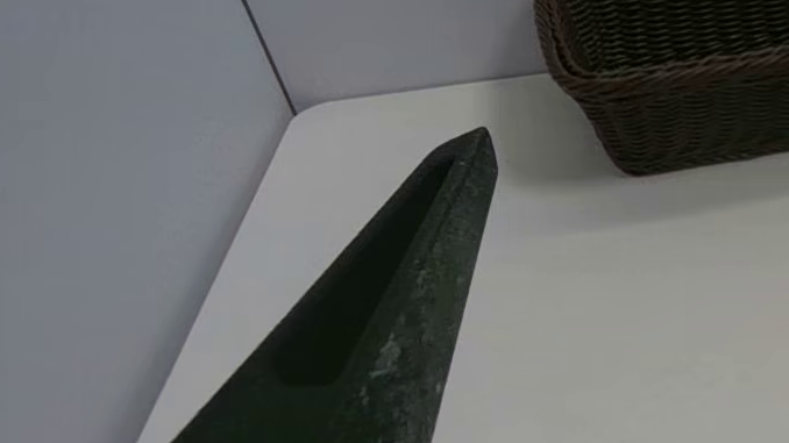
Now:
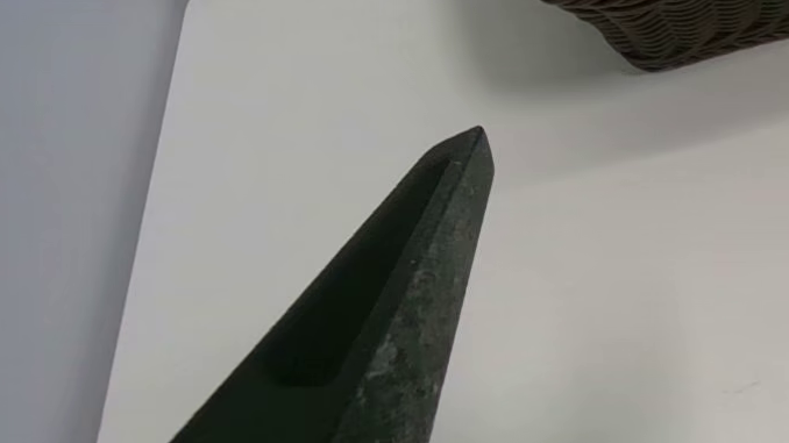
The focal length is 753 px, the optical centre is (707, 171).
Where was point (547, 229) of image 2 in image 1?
[544, 268]
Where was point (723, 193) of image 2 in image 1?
[680, 251]
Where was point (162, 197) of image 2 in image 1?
[246, 237]
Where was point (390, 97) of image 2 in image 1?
hidden
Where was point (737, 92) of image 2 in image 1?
[697, 191]
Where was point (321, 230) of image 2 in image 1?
hidden
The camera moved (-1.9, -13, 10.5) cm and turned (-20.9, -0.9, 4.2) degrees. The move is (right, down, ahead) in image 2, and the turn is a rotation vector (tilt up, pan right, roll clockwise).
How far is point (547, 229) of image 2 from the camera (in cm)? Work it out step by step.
Match in image 1: (544, 268)
Lens distortion: small
Without the rotation = (544, 268) rotated by (20.9, 0.9, -4.2) degrees = (551, 1)
Shift in y = 1 - 229 = -228 px
Pixels from centre = 1 - 171 = -170 px
Depth = (focal length * move down - pixels from centre * move ahead) / shift = (753 * (-13) - (-170) * 10.5) / (-228) = (-9789 - (-1785)) / (-228) = -8004 / (-228) = 35.1 cm
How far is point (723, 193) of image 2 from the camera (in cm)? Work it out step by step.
Match in image 1: (680, 251)
Lens distortion: small
Without the rotation = (680, 251) rotated by (20.9, 0.9, -4.2) degrees = (687, -27)
Shift in y = -27 - 193 = -220 px
Pixels from centre = -27 - 171 = -198 px
Depth = (focal length * move down - pixels from centre * move ahead) / shift = (753 * (-13) - (-198) * 10.5) / (-220) = (-9789 - (-2079)) / (-220) = -7710 / (-220) = 35.0 cm
